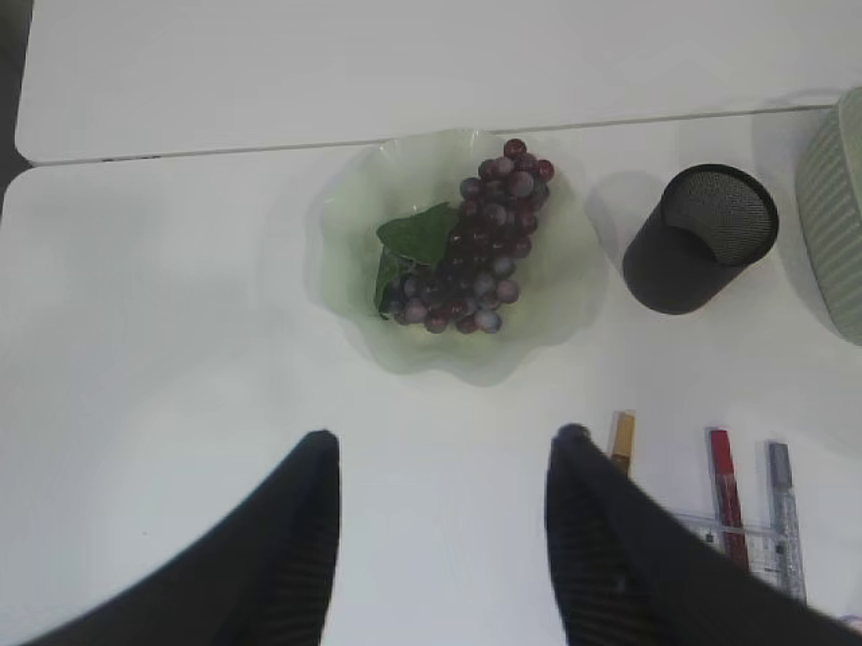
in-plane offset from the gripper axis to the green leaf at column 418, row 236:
16 mm left and 65 mm down
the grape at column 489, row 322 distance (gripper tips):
400 mm
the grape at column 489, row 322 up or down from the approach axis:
down
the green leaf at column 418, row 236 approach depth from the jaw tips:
398 mm
